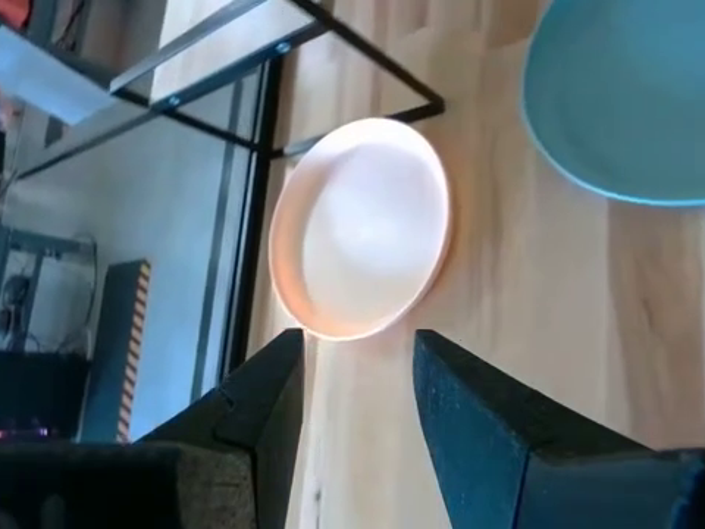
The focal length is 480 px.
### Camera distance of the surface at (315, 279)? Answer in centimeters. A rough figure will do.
44 centimeters

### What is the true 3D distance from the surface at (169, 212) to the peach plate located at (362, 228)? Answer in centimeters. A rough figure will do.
221 centimeters

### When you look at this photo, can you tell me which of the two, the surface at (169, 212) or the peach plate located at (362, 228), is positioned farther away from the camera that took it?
the surface at (169, 212)

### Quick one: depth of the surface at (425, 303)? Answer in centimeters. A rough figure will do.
36 centimeters

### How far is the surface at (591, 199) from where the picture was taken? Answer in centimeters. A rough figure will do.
30 centimeters

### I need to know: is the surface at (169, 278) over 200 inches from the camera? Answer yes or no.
no

